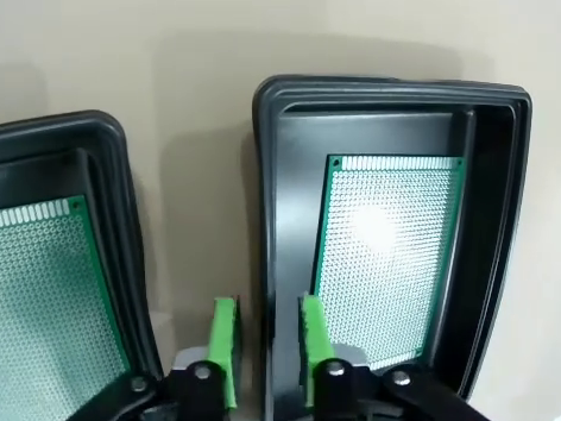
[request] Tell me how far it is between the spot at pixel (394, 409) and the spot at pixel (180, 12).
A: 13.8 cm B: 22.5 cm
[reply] A
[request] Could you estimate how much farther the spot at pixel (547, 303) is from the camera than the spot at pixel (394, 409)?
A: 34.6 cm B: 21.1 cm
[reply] B
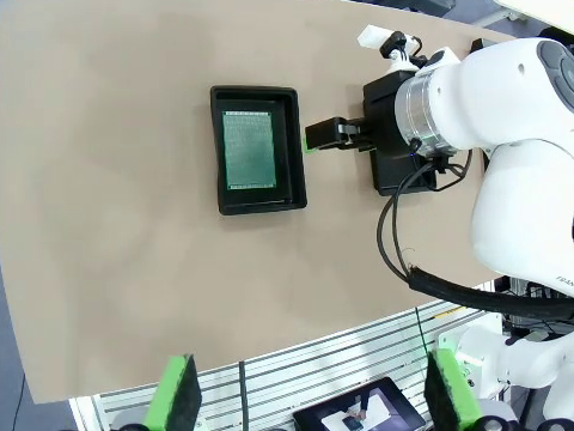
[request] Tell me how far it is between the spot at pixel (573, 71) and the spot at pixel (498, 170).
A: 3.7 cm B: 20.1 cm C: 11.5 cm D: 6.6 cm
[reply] C
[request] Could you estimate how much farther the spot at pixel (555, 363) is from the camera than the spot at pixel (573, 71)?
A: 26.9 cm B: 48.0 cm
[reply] B
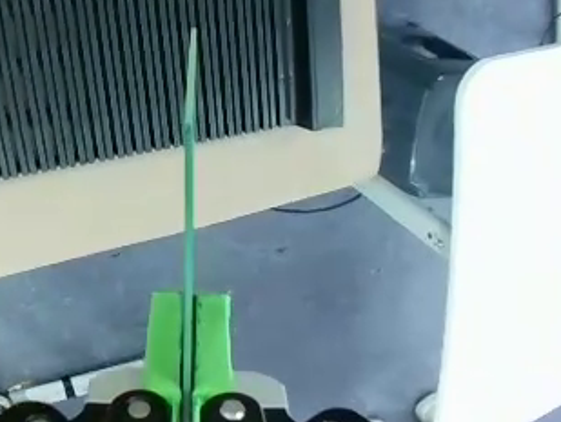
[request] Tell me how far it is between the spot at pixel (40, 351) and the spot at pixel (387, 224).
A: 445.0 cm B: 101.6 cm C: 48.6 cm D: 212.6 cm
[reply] B
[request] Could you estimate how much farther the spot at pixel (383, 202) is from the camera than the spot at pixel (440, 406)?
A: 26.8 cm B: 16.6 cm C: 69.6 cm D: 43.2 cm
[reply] B
